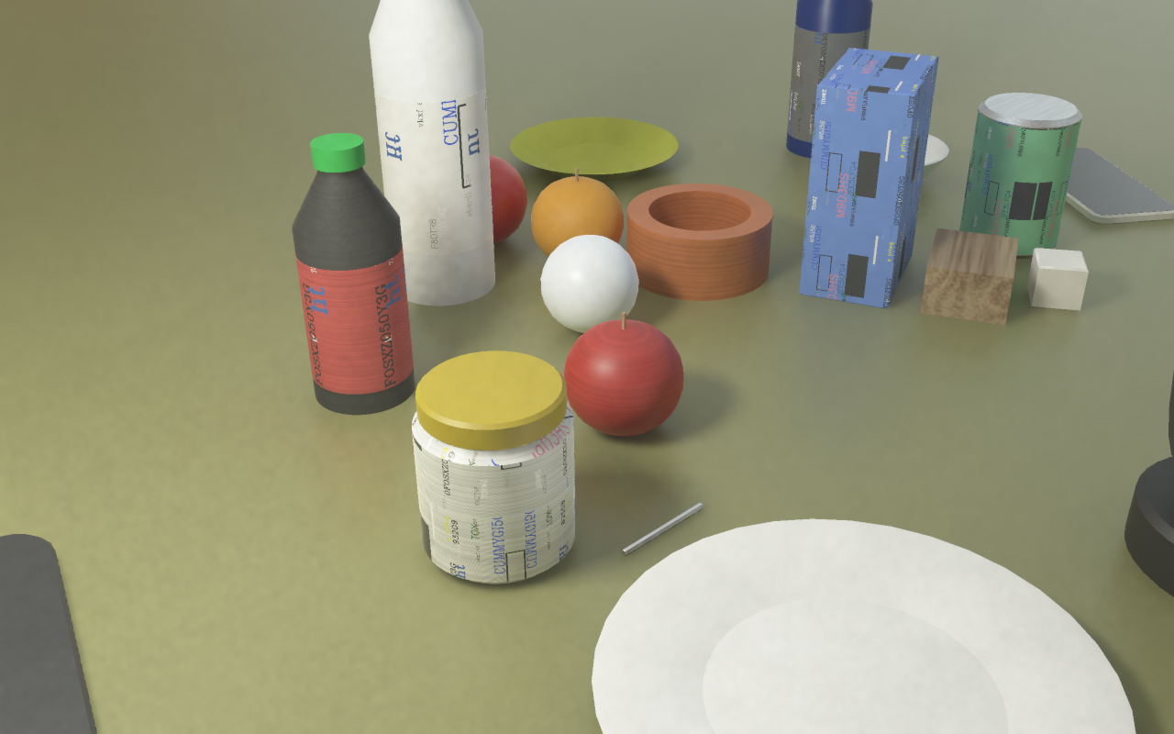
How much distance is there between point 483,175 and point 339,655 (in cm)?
39.4

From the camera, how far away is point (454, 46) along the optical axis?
796 millimetres

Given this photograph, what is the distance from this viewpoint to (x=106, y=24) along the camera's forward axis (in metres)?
1.583

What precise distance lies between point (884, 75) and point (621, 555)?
0.400m

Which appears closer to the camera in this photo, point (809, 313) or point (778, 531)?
point (778, 531)

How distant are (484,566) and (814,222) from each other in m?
0.389

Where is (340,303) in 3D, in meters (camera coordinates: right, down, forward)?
(-0.144, -0.037, 0.717)

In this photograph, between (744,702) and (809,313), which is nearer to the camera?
(744,702)

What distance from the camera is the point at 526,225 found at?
3.306 ft

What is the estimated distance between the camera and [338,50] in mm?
1469

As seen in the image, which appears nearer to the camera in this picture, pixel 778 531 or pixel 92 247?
pixel 778 531

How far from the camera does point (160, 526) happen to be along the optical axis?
660mm

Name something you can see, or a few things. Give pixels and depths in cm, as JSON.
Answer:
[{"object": "box", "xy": [866, 174], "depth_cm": 83.2}, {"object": "plate", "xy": [594, 147], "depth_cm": 115.6}]

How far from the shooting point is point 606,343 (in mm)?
701

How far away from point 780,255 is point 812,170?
0.118 metres

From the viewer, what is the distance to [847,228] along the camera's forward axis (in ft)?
2.805

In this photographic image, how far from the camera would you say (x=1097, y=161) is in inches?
43.36

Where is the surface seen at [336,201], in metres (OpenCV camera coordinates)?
(-0.143, -0.094, 0.698)
